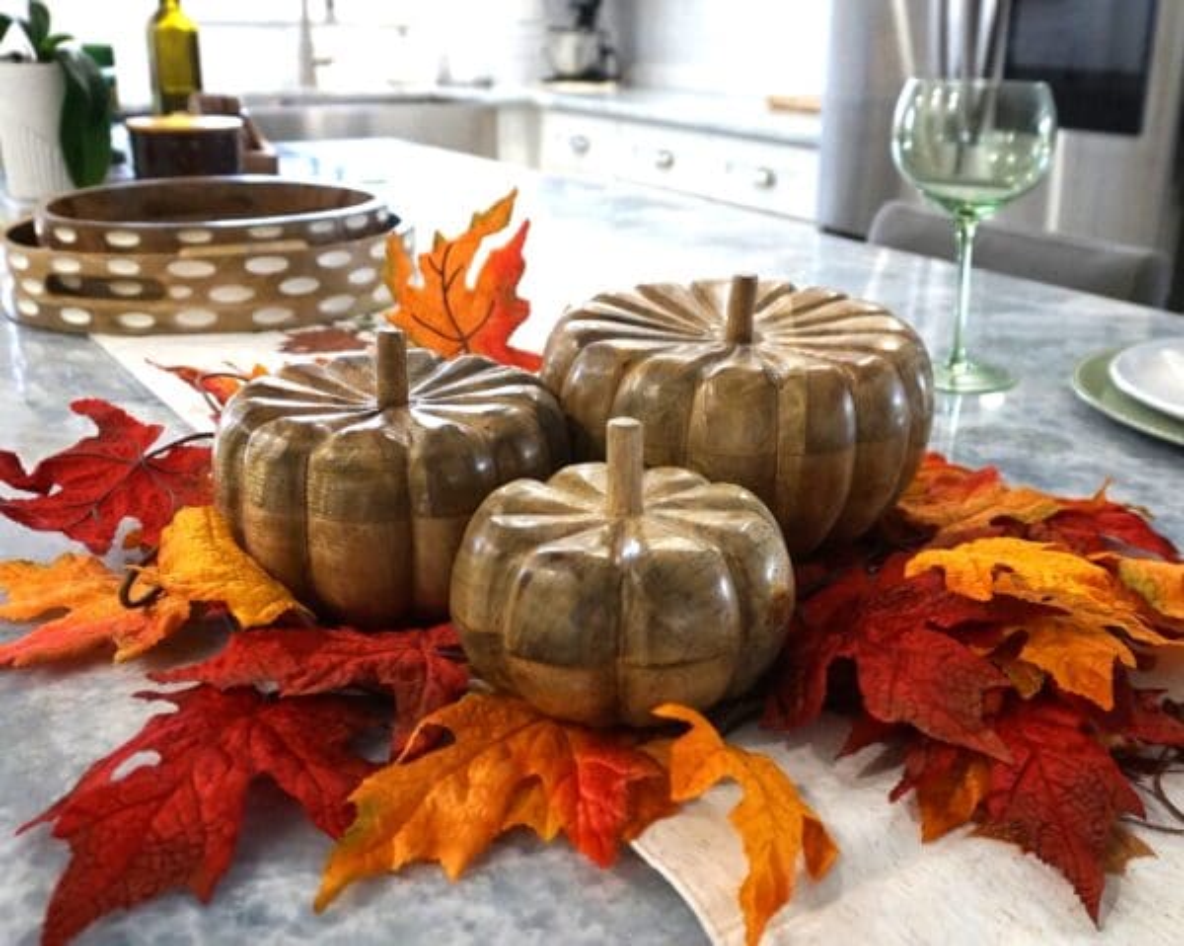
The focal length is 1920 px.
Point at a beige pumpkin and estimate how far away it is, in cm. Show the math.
Position in the image: (754, 392)
Endpoints: (549, 340), (924, 439)
Size in the image = √((924 − 549)² + (439 − 340)²) = 388 px
Physical size ≈ 18.6 cm
Depth = focal length × physical size ÷ size in the image = 1920 × 18.6 ÷ 388 = 92.0 cm
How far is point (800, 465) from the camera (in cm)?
90.7
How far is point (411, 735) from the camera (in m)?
0.829
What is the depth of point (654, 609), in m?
0.820
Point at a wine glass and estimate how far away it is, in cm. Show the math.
Position in the image: (971, 174)
Endpoints: (963, 392), (975, 79)
Size in the image = √((975 − 963)² + (392 − 79)²) = 313 px
Physical size ≈ 20.7 cm
Depth = focal length × physical size ÷ size in the image = 1920 × 20.7 ÷ 313 = 127.0 cm
